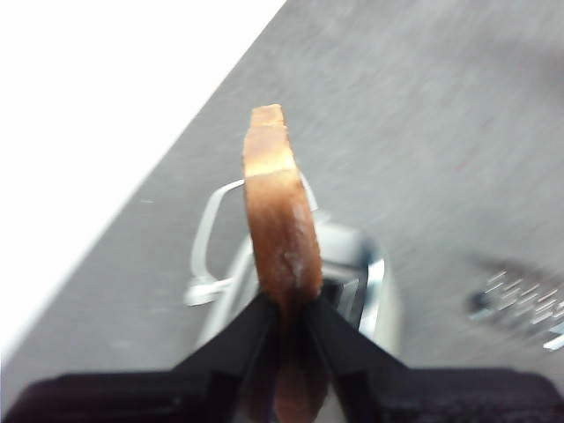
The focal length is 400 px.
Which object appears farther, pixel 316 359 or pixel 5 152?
pixel 5 152

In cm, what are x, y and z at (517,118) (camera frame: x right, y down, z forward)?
(34.3, -14.0, 60.3)

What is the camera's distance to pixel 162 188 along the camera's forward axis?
0.764 m

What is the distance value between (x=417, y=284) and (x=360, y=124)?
0.296 metres

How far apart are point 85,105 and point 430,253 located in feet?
1.904

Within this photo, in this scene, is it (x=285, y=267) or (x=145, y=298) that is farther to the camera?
(x=145, y=298)

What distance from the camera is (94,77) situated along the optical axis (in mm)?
649

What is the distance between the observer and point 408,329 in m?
0.510

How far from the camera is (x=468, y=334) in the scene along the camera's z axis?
48.6 cm

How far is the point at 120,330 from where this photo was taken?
25.33 inches

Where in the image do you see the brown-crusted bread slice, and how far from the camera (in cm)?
[280,225], 10.3 cm

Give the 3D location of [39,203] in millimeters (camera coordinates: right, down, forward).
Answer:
(-403, -14, 650)

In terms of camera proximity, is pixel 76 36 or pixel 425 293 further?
pixel 76 36

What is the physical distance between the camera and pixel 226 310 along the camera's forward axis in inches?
15.82

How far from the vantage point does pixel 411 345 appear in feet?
1.641

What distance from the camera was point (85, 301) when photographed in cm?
69.2

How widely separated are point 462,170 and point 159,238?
0.508 m

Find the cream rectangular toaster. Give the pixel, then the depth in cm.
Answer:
(352, 274), 38.0 cm
